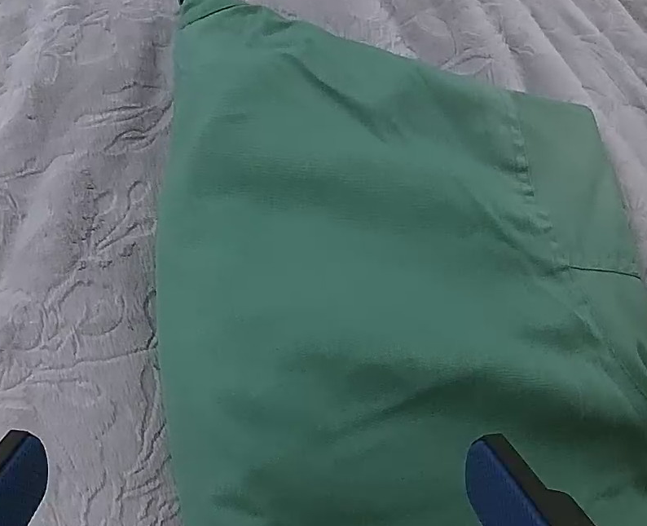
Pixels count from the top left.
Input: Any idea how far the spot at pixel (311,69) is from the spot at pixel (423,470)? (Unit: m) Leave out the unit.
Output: 0.205
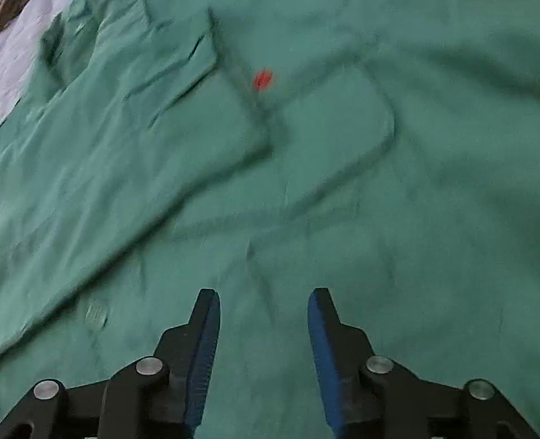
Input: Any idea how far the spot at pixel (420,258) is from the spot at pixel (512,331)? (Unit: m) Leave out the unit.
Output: 0.053
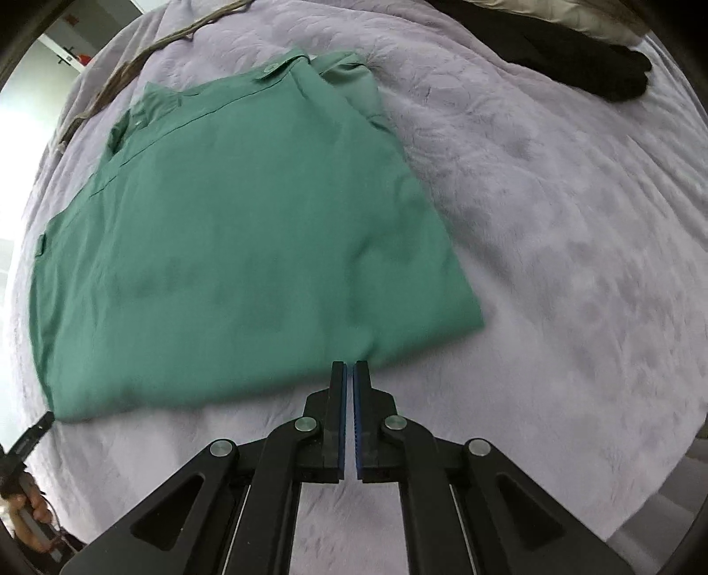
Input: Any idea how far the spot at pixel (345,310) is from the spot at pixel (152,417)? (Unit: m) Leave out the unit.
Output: 0.183
